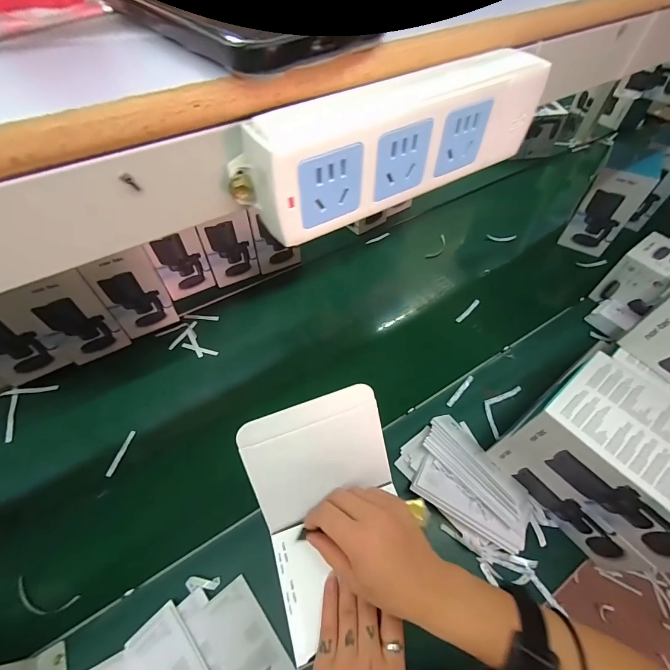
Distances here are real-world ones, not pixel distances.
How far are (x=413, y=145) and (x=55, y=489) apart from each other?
2.664 feet

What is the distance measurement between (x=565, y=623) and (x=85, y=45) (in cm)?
49.7

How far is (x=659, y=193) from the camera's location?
3.076 ft

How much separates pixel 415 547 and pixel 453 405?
0.45 metres

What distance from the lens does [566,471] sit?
19.16 inches

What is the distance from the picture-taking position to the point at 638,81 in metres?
1.23

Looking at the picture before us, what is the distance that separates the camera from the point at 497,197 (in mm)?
1866

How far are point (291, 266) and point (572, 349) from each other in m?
0.72

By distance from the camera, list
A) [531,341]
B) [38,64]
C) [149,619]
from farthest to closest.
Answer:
[531,341], [149,619], [38,64]

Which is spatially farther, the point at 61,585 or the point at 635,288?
the point at 635,288

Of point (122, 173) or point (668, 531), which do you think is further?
point (668, 531)

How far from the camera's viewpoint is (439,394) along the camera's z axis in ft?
2.39

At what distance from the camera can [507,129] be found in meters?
0.20

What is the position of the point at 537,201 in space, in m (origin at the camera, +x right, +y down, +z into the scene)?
(1.007, -0.665, 1.701)

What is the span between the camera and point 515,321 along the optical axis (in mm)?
1271

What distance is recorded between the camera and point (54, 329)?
0.68 m

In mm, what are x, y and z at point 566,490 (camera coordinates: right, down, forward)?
(345, 232, 510)

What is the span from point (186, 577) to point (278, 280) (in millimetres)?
699

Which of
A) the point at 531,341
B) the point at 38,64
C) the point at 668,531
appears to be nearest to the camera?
the point at 38,64

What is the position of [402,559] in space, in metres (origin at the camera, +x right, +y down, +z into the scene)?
(0.058, 0.191, 0.292)

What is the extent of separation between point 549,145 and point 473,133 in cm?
135.1

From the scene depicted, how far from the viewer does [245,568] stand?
55.0 cm
